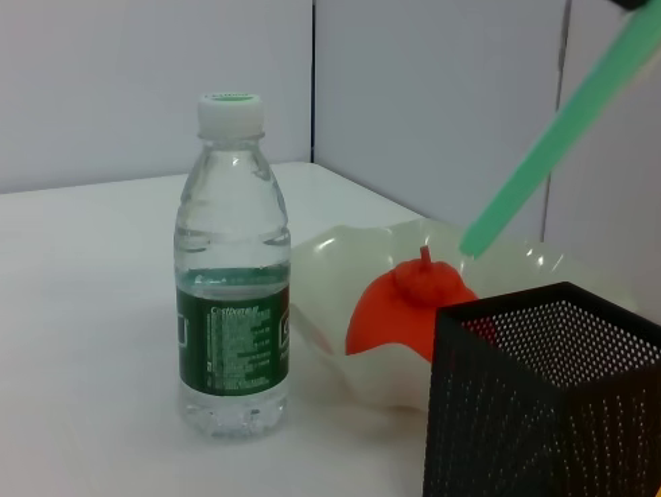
Prompt: Estimate the distance between the camera and the spot at (311, 337). [m]
Response: Around 0.447 metres

Prompt: How far back from the lens is the spot at (638, 175) in m?
Response: Around 0.565 metres

Prompt: Compared with the spot at (562, 230), is the spot at (32, 45) farther from the camera? Reply YES or NO.
Response: YES

Prompt: Tell me: the spot at (323, 109) or the spot at (181, 407), which is nearer the camera?
Response: The spot at (181, 407)

Prompt: Give me the range from the camera to the spot at (317, 45). [m]
Response: Around 0.932 metres

Prompt: Estimate the true distance between the spot at (32, 45) and the spot at (638, 175). [m]
Response: Around 0.577 metres

